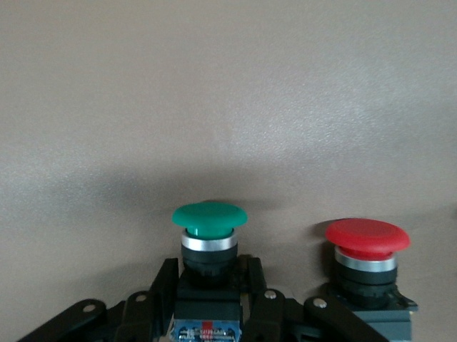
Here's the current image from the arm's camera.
How long is the green-capped button at [207, 220] physically? Reply in plain English. Answer: My estimate is 0.037 meters.
How far off is the green-capped button at [207, 220] from whoever took this picture? Reply in plain English. Answer: I'd say 0.132 meters.
the depth at the red-capped button at [364, 239]? Reply in plain English. Answer: Its depth is about 0.133 meters.
